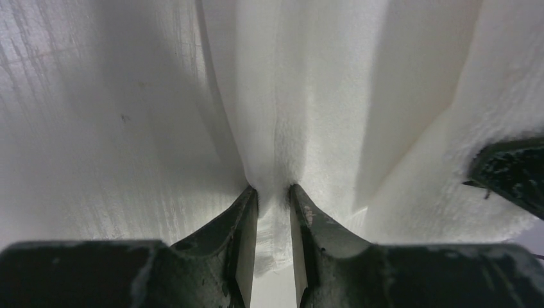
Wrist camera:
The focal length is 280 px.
Is the spot at pixel 383,95 located more distant from the camera compared to the spot at pixel 180,26? Answer yes or no. -> yes
Guess how far the spot at pixel 74,99 is from the lens. -> 8.9 centimeters
Give an estimate of the distance between the spot at pixel 331,209 and the spot at pixel 74,99. -> 14.5 centimeters
how far the spot at pixel 413,148 from the spot at pixel 180,26 -> 16.0 centimeters
Please give distance of the spot at pixel 217,12 from the spot at pixel 383,95. -> 9.6 centimeters
